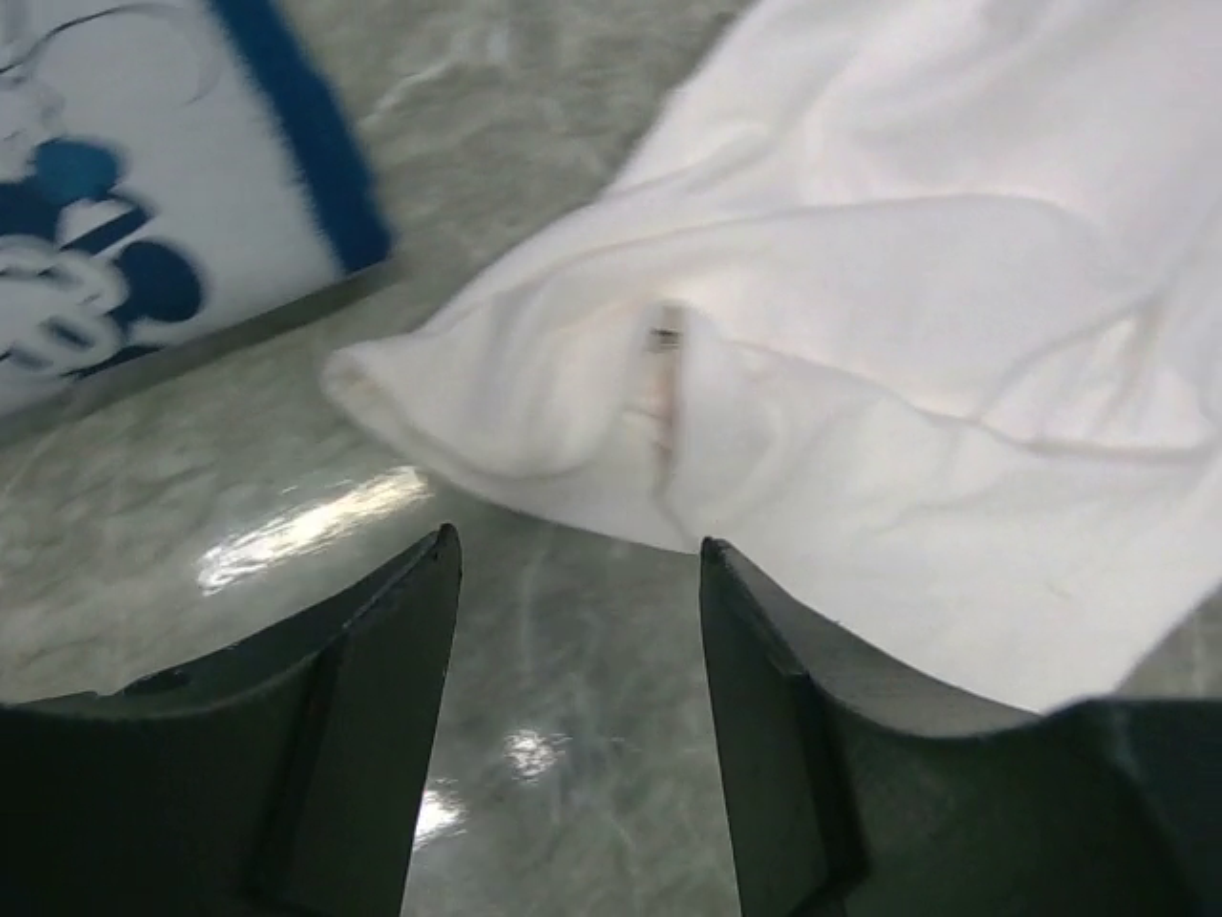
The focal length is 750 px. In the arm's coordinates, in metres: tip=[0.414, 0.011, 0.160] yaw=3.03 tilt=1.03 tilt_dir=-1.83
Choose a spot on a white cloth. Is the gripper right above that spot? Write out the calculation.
White cloth: pixel (923, 228)
Where the gripper would land: (499, 554)
Error right in the image ≈ 0.197 m
Error up in the image ≈ 0.159 m
Image right, in the arm's axes = (cos(yaw), sin(yaw)) = (cos(3.03), sin(3.03)) = (-0.994, 0.111)
Image up, in the arm's axes = (-sin(yaw), cos(yaw)) = (-0.111, -0.994)
Move = error right * image right + error up * image up = 0.197 * (-0.994, 0.111) + 0.159 * (-0.111, -0.994) = (-0.213, -0.136) m
New position = tip + move = (0.414, 0.011) + (-0.213, -0.136) = (0.201, -0.125) m
Distance to move = sqrt((-0.213)^2 + (-0.136)^2) = 0.253 m
Lined up (within 0.02 m)? 0.253 >= 0.02, so no
